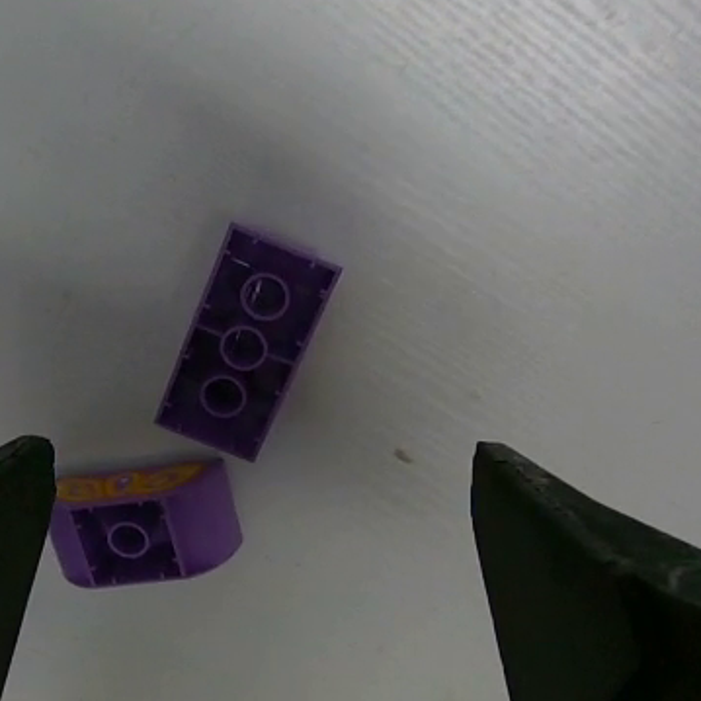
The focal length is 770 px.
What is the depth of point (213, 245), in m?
0.221
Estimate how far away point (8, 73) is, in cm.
20.7
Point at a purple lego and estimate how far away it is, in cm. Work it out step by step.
Pixel: (268, 291)
Edge pixels: (194, 323), (296, 364)
Size in pixels = sqrt((296 - 194)^2 + (364 - 323)^2) = 110 px
Physical size: about 3.0 cm
Depth = focal length * physical size / size in pixels = 770 * 3.0 / 110 = 21.0 cm
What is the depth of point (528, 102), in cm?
20.0
